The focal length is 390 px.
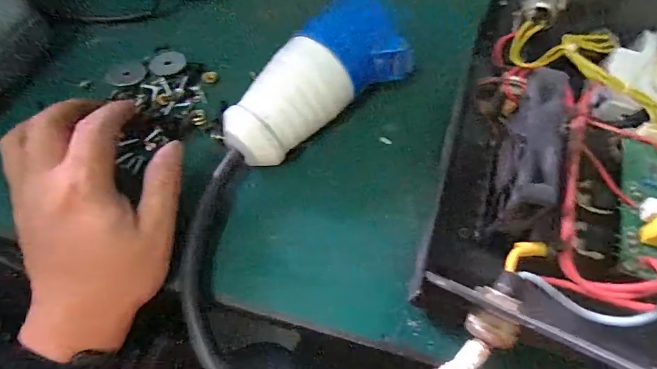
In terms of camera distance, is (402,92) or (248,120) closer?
(248,120)

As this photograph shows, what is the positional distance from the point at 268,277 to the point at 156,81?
182mm

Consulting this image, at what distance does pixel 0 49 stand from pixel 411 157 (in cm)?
32.4

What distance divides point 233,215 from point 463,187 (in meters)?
0.159

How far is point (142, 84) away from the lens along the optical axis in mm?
306

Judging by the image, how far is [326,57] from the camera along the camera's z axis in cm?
25.6

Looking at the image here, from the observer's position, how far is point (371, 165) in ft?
0.947

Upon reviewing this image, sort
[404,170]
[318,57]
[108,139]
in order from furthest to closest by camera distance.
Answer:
1. [404,170]
2. [318,57]
3. [108,139]

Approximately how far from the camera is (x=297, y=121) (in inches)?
10.04

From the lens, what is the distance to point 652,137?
21.9 cm

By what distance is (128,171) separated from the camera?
267 millimetres

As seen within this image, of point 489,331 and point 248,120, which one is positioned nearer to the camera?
point 489,331

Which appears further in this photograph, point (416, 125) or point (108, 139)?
point (416, 125)

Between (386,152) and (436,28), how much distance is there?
24.0 centimetres

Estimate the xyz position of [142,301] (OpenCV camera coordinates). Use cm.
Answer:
(-10.7, 6.8, 22.4)

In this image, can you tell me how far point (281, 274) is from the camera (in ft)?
0.831

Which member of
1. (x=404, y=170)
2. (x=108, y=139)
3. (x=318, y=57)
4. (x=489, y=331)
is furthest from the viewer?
(x=404, y=170)

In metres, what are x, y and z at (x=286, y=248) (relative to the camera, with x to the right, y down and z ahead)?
(-0.028, 0.043, 0.261)

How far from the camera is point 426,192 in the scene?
277mm

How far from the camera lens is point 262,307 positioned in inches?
9.36

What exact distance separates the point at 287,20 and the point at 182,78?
4.32 inches

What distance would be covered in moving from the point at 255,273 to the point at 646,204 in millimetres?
223

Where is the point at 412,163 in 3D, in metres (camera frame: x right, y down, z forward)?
(0.062, -0.015, 0.287)
